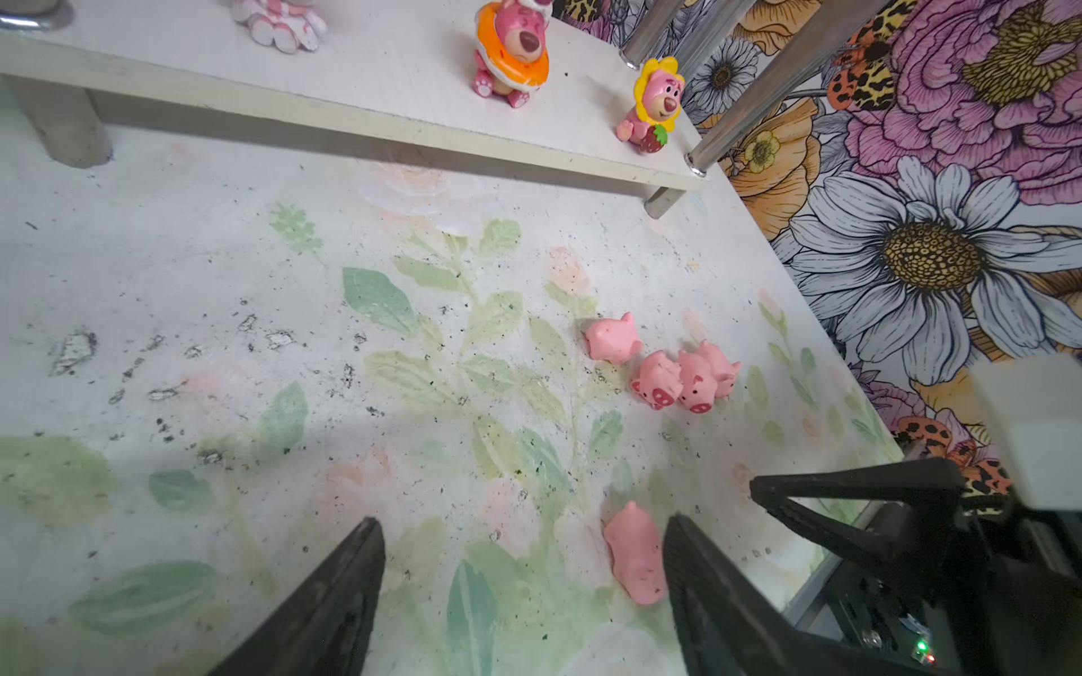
Please tell me whether the orange-rimmed toy seen at column 509, row 54 or the pig seen at column 614, row 341 is farther from the camera. -> the pig
From this photo, how wide is the pig seen at column 614, row 341, in inches? -> 1.6 inches
How far off is the pig seen at column 614, row 341 from the orange-rimmed toy seen at column 509, row 54, in inches? -> 7.5 inches
